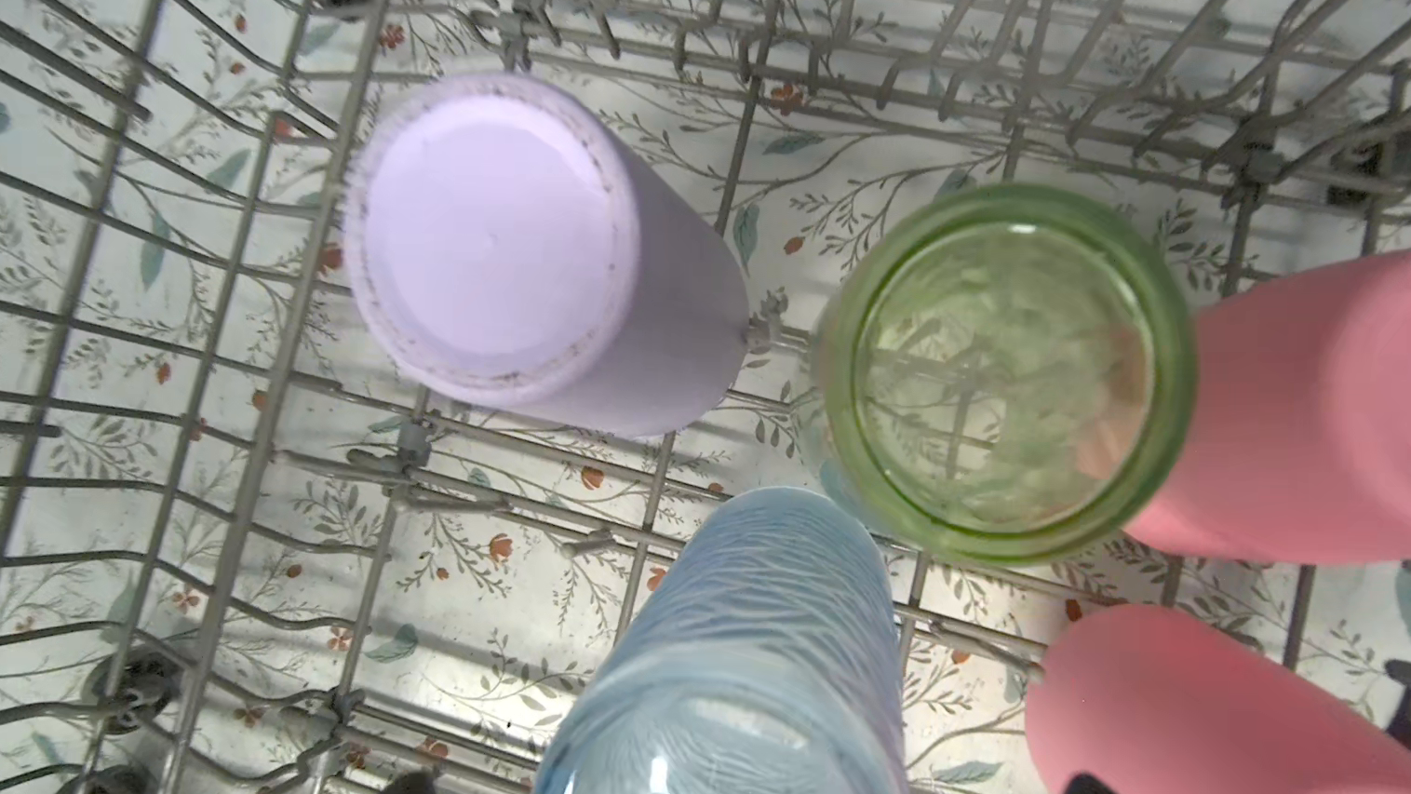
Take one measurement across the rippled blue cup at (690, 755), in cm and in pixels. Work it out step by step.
Physical size ≈ 6.0 cm
Endpoints: (545, 755), (901, 755)
Size in pixels = 901 - 545 = 356 px
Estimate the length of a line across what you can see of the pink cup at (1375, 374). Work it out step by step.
Physical size ≈ 6.2 cm
Endpoints: (1363, 258), (1396, 558)
Size in pixels = √((1396 - 1363)² + (558 - 258)²) = 302 px
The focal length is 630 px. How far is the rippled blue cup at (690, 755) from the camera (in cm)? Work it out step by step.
Depth = focal length · physical size / size in pixels = 630 · 6.0 / 356 = 10.6 cm
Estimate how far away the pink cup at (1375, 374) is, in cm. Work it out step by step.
Depth = focal length · physical size / size in pixels = 630 · 6.2 / 302 = 12.9 cm
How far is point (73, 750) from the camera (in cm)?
30.6
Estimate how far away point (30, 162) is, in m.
0.340
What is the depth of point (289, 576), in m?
0.303
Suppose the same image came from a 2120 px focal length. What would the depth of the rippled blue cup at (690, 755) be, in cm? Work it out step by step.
Depth = focal length · physical size / size in pixels = 2120 · 6.0 / 356 = 35.7 cm
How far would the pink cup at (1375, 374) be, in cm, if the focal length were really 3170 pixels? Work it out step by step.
Depth = focal length · physical size / size in pixels = 3170 · 6.2 / 302 = 65.1 cm
